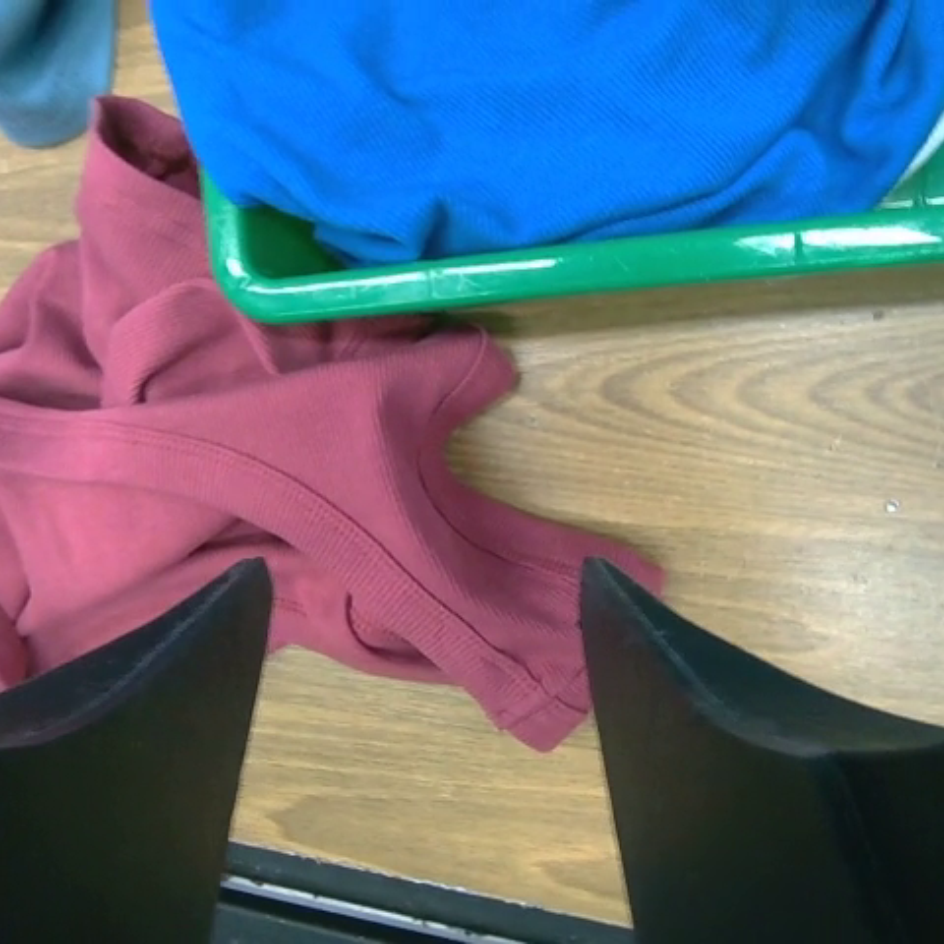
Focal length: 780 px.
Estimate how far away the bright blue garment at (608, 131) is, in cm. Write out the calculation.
True size ≈ 18.6 cm
Endpoints: (187, 131), (929, 131)
Size in pixels = 929 - 187 = 742 px
Depth = focal length × true size / size in pixels = 780 × 18.6 / 742 = 19.6 cm
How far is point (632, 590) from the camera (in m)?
0.121
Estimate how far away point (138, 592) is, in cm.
26.2
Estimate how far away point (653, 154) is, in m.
0.188
